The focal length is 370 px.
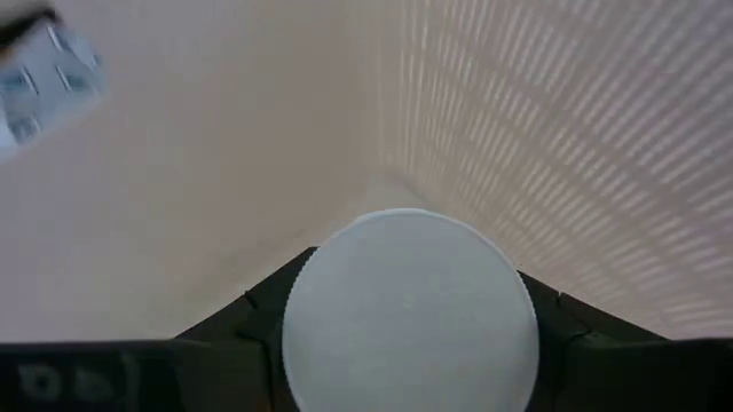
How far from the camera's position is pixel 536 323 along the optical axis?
6.7 cm

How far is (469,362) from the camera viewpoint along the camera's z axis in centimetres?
6.4

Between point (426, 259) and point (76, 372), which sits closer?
point (76, 372)

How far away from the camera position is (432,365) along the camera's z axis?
6.4 cm

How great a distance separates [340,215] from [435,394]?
0.645 feet

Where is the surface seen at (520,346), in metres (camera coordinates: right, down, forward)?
(0.027, 0.024, 0.064)

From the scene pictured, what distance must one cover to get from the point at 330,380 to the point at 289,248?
194mm

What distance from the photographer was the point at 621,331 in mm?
61

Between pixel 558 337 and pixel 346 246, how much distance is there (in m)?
0.04

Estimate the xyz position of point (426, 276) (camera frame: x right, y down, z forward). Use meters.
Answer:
(0.011, 0.013, 0.069)

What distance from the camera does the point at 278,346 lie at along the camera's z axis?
6.5 centimetres

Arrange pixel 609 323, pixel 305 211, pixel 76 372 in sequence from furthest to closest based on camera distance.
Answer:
pixel 305 211 → pixel 609 323 → pixel 76 372

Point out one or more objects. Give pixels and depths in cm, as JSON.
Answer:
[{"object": "white cap", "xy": [409, 308], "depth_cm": 6.7}]

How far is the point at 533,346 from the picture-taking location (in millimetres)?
66

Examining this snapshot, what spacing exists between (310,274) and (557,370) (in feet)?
0.15

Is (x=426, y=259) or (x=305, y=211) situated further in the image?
(x=305, y=211)

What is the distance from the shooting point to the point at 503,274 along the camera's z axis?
69mm

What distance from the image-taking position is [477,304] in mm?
67
